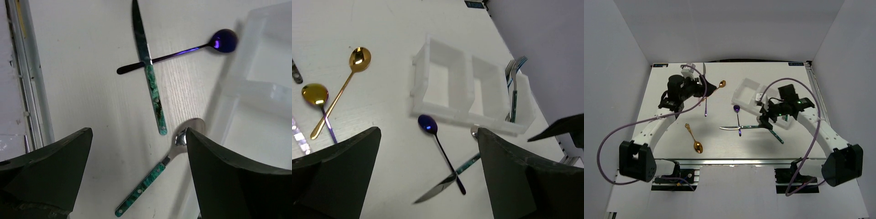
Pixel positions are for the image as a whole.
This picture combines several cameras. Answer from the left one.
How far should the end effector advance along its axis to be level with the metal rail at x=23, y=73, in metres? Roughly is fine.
Roughly 0.16 m
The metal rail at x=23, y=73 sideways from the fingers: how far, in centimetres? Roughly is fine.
Left: 20 cm
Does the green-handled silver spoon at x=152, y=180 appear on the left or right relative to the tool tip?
Right
